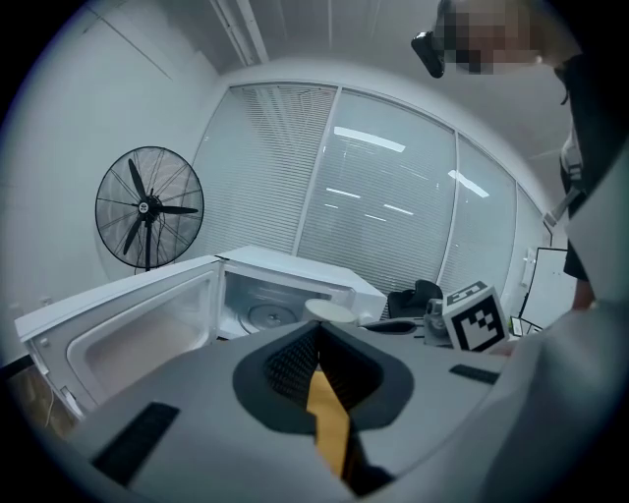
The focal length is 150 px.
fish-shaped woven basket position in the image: not in this picture
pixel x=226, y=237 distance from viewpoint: 1.004 m
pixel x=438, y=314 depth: 0.158 m
